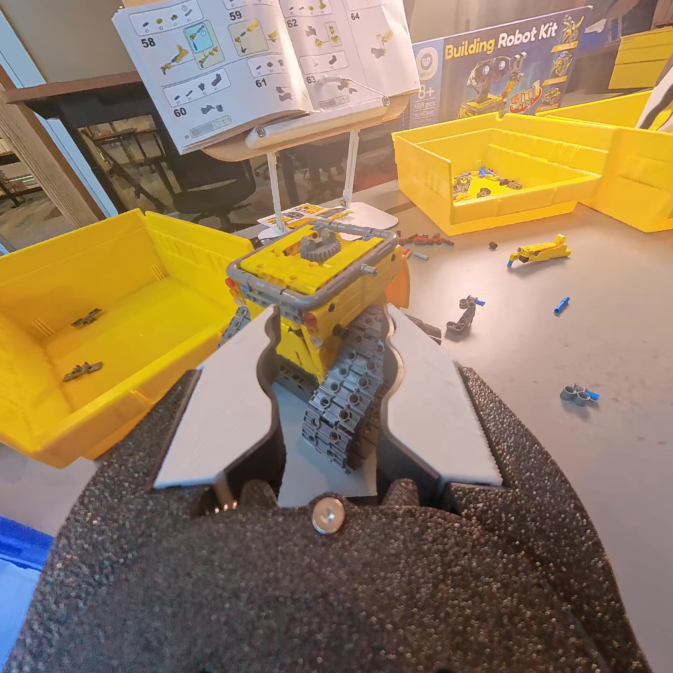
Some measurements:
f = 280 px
<question>How far away from the viewer does point (663, 224) sit?
(A) 669 mm
(B) 337 mm
(C) 1329 mm
(D) 2640 mm</question>
<answer>(B) 337 mm</answer>
<question>Along the viewing direction, how far away is point (623, 546)?
(A) 146 mm
(B) 278 mm</question>
<answer>(A) 146 mm</answer>
<question>Which one is deeper in the image, point (220, 608) or point (258, 419)?
(A) point (220, 608)
(B) point (258, 419)</question>
<answer>(B) point (258, 419)</answer>
